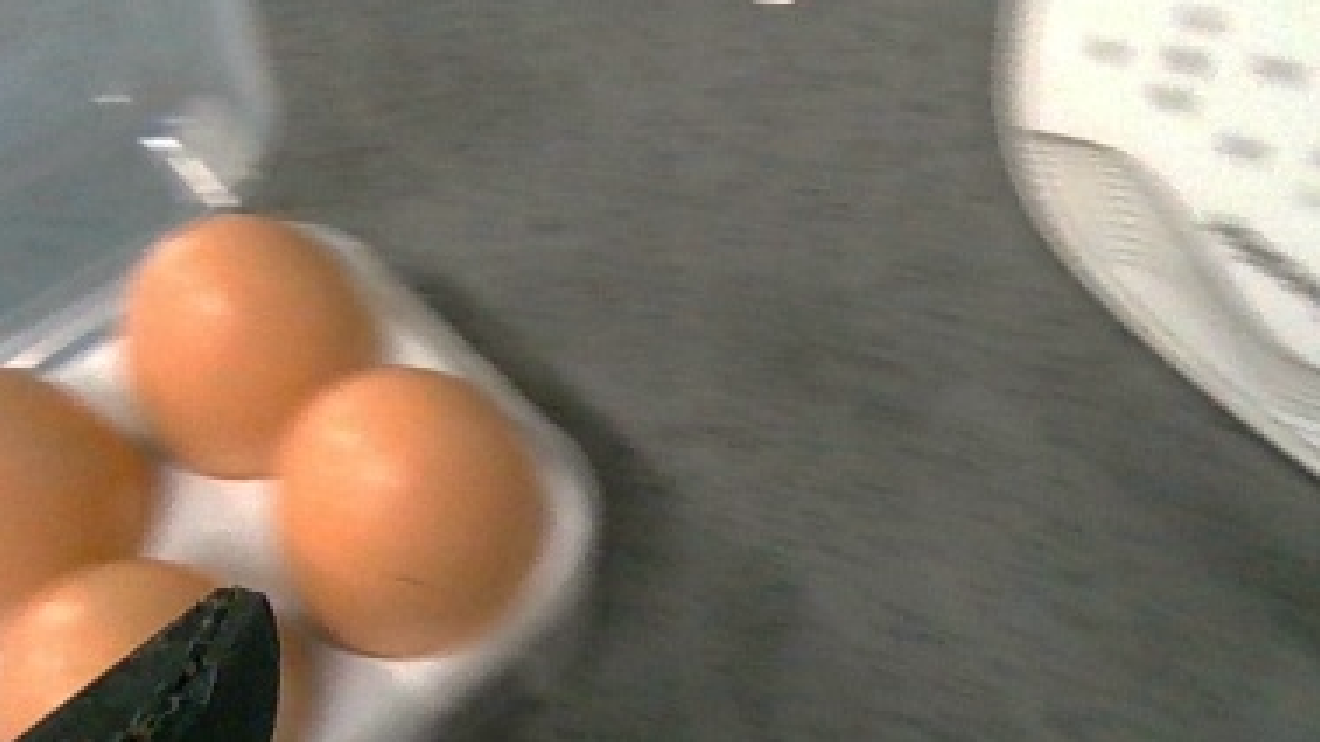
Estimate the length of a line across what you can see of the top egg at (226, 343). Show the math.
Physical span ~ 4.1 cm
Endpoints: (150, 425), (320, 244)
Span in pixels = sqrt((320 - 150)**2 + (425 - 244)**2) = 248 px
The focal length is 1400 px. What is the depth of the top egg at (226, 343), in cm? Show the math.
Distance = focal length * physical span / span in pixels = 1400 * 4.1 / 248 = 23.1 cm
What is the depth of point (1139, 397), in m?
0.284
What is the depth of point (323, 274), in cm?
23.9
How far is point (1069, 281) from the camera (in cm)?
30.4
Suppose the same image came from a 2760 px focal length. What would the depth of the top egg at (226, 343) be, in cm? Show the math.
Distance = focal length * physical span / span in pixels = 2760 * 4.1 / 248 = 45.6 cm
